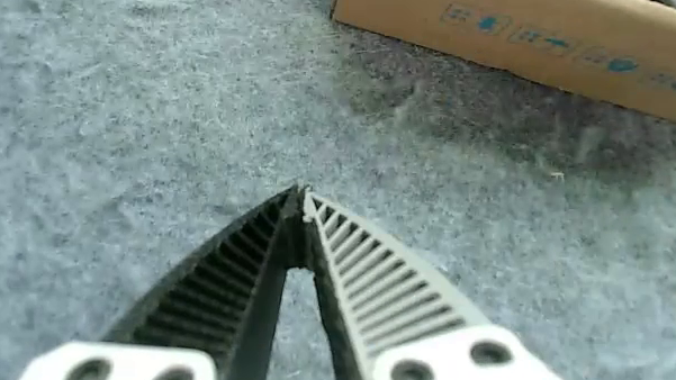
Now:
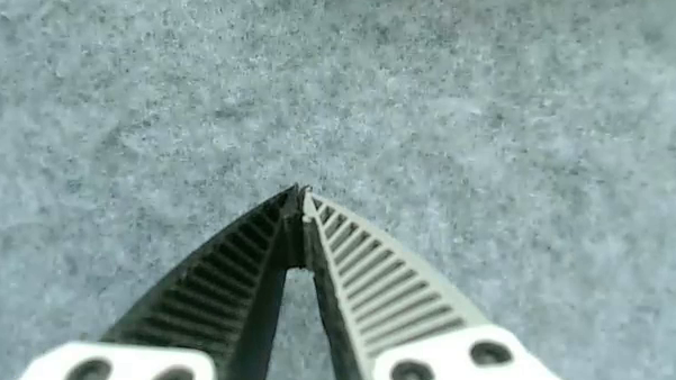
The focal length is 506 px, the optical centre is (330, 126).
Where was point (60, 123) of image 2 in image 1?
[66, 177]
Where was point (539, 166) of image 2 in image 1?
hidden
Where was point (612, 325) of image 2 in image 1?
out of view
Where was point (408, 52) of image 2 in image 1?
[395, 200]
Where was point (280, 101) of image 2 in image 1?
hidden
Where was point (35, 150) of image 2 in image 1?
[32, 195]
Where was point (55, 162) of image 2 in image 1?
[48, 212]
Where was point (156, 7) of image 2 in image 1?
[190, 100]
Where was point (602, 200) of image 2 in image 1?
hidden
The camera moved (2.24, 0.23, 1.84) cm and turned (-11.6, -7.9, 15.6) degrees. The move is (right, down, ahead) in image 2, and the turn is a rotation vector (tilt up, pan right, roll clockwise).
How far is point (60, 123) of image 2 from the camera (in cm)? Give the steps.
In image 1: (66, 177)
Lens distortion: small
Corrected for the turn = (66, 177) rotated by (11.6, 7.9, -15.6) degrees = (159, 131)
Parallax in x = 159 − 60 = 99 px
Pixels from centre = 159 − 330 = -171 px
Depth = (focal length × move right − pixels from centre × move ahead) / parallax = (506 × 2.24 − (-171) × 1.84) / 99 = (1133.44 − (-314.64)) / 99 = 1448.08 / 99 = 14.6 cm
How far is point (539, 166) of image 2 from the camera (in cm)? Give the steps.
In image 1: hidden, so can't triangulate
Depth by eye ≈ 13.4 cm
